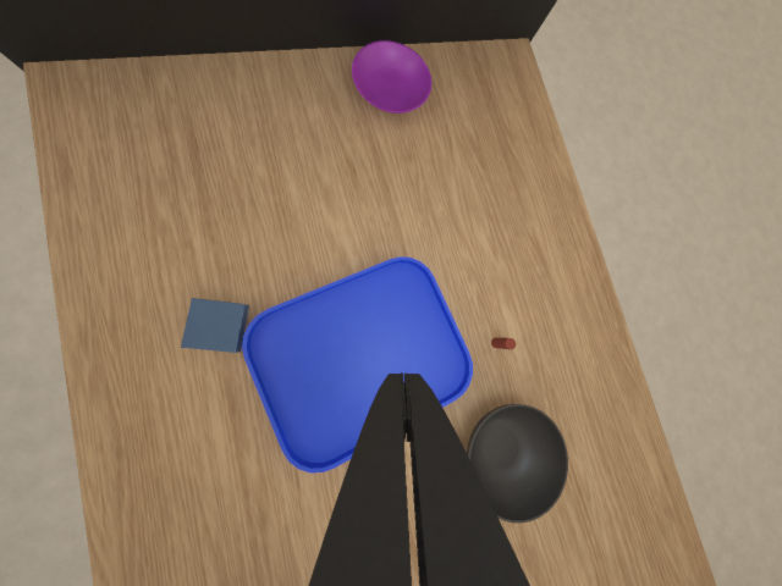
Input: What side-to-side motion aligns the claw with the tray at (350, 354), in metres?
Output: Left: 0.070 m.
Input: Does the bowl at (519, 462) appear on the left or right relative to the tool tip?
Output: Right.
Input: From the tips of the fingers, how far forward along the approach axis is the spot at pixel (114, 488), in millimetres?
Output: About 88 mm.
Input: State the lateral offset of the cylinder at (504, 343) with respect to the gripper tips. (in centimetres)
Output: Right: 16.9 cm.
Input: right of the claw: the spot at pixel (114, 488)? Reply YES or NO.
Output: NO.
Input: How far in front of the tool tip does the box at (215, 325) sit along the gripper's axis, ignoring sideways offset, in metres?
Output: About 0.197 m.
